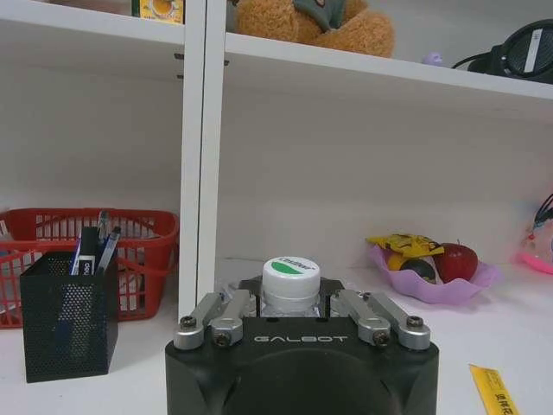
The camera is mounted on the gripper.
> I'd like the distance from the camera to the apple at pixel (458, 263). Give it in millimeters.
595 millimeters
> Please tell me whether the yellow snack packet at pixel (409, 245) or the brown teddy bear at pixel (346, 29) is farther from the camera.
the yellow snack packet
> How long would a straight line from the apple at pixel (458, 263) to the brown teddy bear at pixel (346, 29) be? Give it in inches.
17.1 inches
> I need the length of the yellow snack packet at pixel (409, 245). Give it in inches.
4.7 inches
